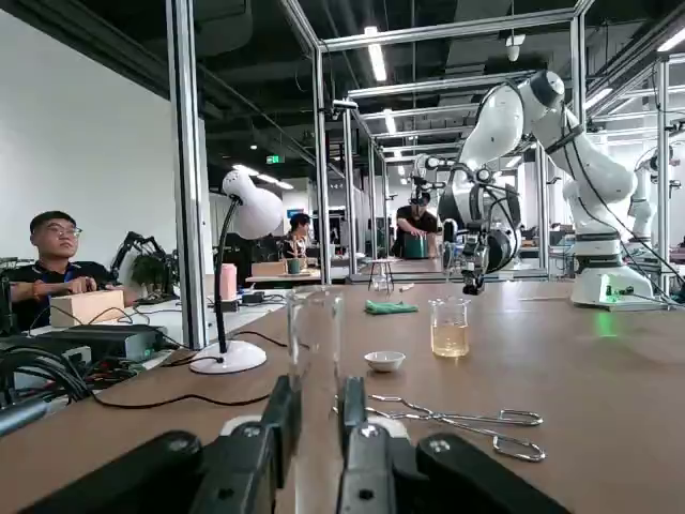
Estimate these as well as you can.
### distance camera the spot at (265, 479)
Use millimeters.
103 mm

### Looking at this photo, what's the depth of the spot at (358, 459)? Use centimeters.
9.6 cm

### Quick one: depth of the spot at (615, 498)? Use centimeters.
33.5 cm

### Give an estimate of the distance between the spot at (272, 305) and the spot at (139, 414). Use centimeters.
97.5 cm

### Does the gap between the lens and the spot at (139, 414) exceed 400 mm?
Yes

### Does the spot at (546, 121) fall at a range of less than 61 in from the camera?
Yes

